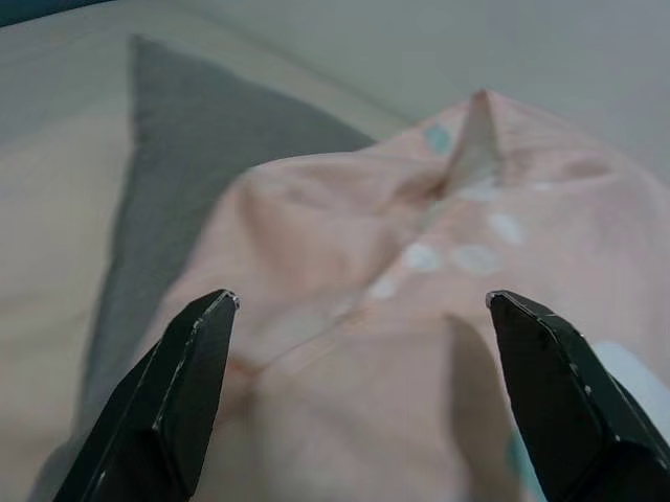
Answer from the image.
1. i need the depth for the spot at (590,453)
2.8 inches
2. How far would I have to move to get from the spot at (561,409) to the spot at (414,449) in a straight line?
1.4 inches
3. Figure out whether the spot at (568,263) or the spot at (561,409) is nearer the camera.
the spot at (561,409)
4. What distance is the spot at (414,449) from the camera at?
3.9 inches
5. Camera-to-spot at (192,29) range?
33.6 inches
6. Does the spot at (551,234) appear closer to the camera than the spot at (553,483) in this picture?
no
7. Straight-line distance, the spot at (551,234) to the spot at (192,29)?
35.6 inches
